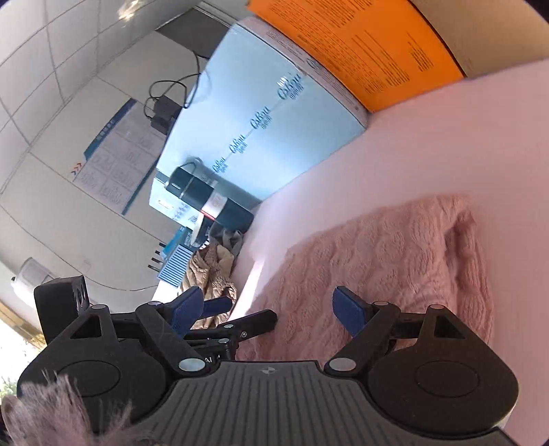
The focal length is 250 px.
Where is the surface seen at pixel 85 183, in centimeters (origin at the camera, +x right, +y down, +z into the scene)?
(-180.9, -46.4, 209.3)

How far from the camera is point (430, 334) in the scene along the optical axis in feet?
0.203

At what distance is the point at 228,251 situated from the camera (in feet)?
1.901

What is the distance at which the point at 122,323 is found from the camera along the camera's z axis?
0.246ft

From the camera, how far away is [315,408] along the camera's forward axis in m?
0.041

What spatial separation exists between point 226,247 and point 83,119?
275.2cm

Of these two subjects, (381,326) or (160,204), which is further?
(160,204)

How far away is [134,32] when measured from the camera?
225.5 centimetres

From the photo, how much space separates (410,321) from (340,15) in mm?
374

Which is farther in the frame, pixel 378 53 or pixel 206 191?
pixel 206 191

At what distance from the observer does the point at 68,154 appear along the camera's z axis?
2.008 metres

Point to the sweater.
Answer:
(395, 261)

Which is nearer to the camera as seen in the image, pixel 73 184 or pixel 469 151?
pixel 469 151

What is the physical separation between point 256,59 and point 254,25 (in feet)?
0.200

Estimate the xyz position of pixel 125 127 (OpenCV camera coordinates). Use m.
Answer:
(-1.551, -1.124, 2.373)

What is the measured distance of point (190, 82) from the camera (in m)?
2.855

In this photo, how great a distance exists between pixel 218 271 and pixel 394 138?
1.321 ft

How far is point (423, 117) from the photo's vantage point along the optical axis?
0.280 m
